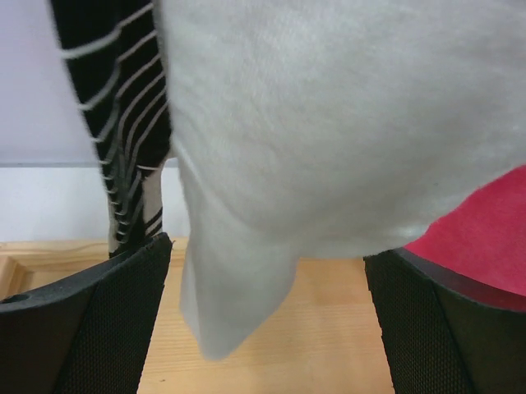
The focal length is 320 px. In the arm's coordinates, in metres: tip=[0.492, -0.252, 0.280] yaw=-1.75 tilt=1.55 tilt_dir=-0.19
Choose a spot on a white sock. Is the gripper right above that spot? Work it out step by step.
White sock: at (313, 123)
Spot straight below the gripper: (223, 359)
Error right in the picture ≈ 0.000 m
Error up in the picture ≈ -0.011 m (measured parallel to the ground, though from here the point appears above the landing spot)
Picture right, in the arm's axes = (cos(yaw), sin(yaw)) = (cos(-1.75), sin(-1.75)) = (-0.178, -0.984)
Picture up, in the arm's axes = (-sin(yaw), cos(yaw)) = (0.984, -0.178)
Move = error right * picture right + error up * picture up = 0.000 * (-0.178, -0.984) + (-0.011) * (0.984, -0.178) = (-0.011, 0.002) m
Target = tip + move = (0.492, -0.252) + (-0.011, 0.002) = (0.481, -0.250) m
Distance to move = sqrt((-0.011)^2 + 0.002^2) = 0.011 m
Lined up (within 0.02 m)? 0.011 < 0.02, so yes
